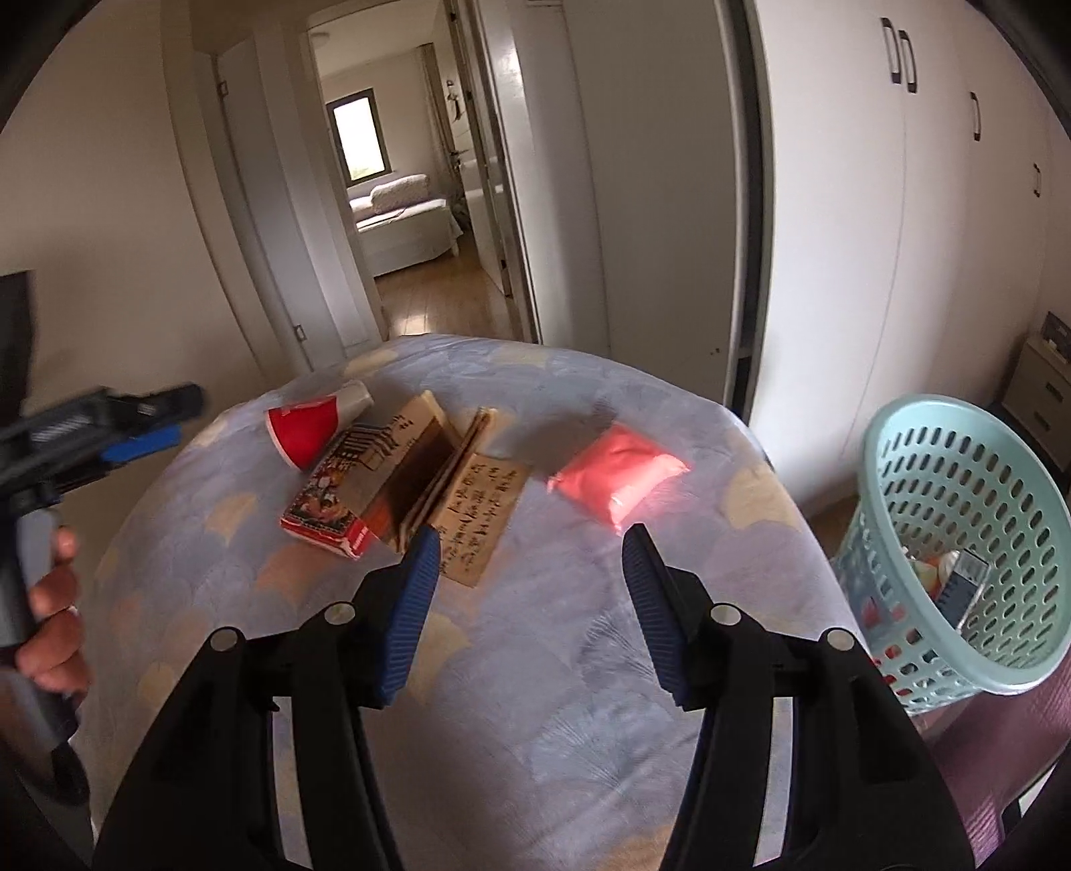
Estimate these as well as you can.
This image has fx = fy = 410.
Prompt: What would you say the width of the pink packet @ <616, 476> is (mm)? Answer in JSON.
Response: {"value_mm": 51}

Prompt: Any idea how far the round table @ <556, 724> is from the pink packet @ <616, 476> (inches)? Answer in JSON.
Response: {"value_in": 4.5}

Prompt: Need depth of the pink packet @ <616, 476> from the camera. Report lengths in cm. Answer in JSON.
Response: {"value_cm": 19.2}

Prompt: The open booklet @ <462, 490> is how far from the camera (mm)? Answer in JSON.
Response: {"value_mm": 229}

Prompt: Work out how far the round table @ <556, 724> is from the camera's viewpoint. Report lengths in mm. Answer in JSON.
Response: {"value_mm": 132}

